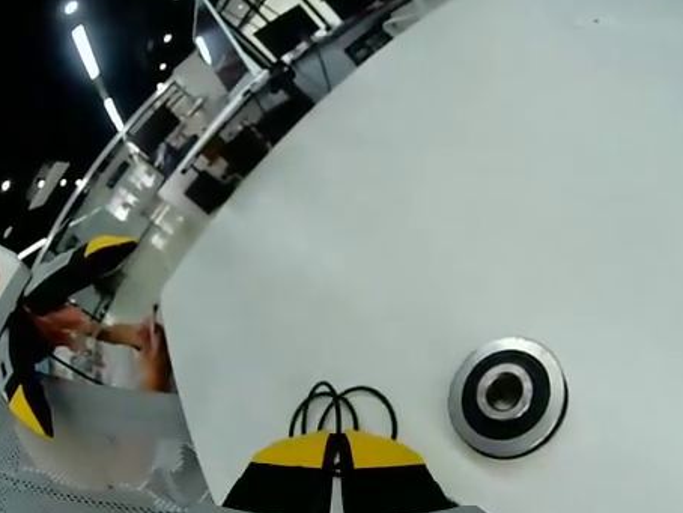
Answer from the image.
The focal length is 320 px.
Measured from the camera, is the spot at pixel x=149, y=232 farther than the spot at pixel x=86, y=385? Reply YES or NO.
YES.
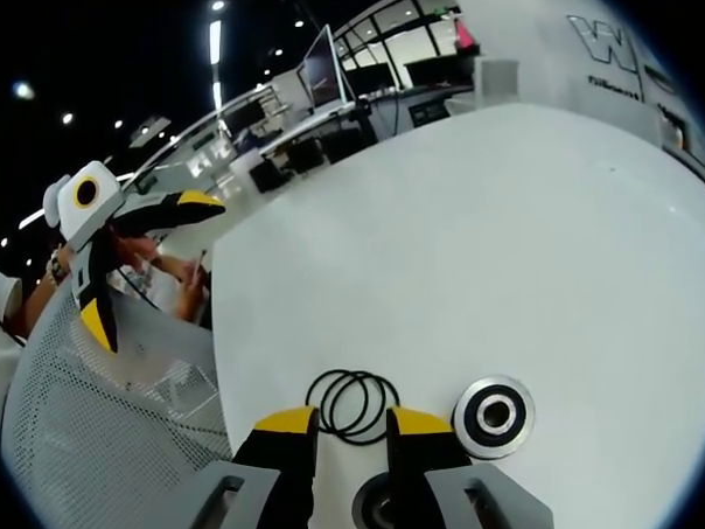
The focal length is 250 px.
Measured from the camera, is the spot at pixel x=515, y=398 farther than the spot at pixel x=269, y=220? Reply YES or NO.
NO.
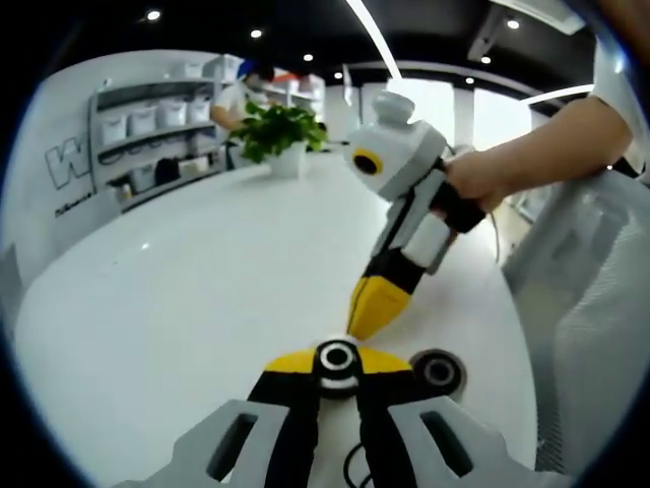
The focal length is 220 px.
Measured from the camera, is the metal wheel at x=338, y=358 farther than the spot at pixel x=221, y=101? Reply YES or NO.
NO.
